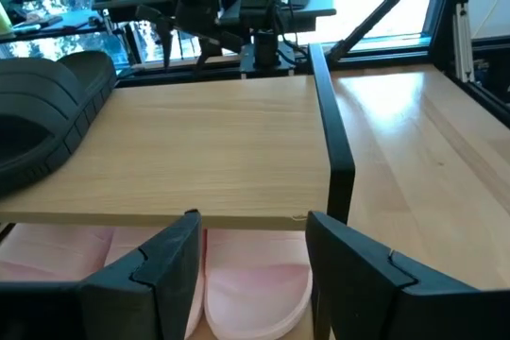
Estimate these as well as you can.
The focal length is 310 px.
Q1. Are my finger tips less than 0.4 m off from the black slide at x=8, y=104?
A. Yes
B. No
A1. A

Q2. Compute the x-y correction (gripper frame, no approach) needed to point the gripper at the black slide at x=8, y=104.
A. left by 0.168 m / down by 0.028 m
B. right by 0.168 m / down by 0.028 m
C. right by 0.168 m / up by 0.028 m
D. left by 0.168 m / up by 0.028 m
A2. D

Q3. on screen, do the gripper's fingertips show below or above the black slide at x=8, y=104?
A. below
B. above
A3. A

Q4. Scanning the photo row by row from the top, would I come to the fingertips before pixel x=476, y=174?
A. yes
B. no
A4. B

